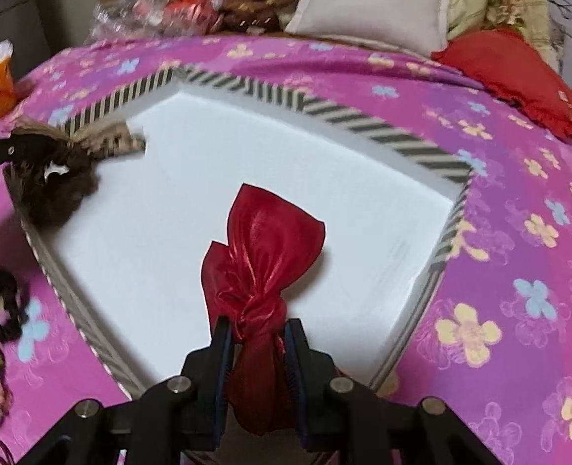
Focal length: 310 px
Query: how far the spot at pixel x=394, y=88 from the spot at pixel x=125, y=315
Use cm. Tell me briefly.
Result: Close to 38.7 cm.
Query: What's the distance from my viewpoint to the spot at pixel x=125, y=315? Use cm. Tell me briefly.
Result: Close to 14.1 cm.
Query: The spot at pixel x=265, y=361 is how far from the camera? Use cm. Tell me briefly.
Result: Close to 10.3 cm.
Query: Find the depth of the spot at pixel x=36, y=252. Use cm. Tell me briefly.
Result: Somewhere near 13.2 cm.
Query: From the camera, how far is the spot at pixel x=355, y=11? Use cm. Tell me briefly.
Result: 58.8 cm from the camera.
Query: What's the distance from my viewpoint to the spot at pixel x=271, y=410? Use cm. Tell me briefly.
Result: Around 9.6 cm.
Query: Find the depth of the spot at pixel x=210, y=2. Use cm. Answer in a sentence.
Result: I'd say 67.4 cm.
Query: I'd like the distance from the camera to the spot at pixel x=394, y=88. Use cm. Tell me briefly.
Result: 34.8 cm, roughly.
